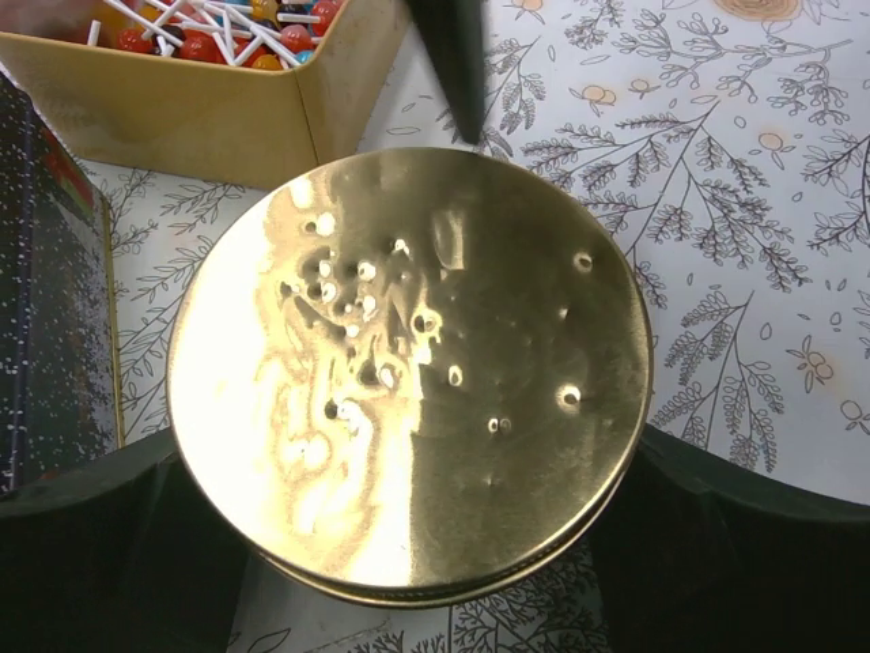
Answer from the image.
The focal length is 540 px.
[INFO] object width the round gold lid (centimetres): 7.8
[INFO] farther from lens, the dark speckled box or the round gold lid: dark speckled box
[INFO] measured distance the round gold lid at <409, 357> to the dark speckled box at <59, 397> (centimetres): 9.0
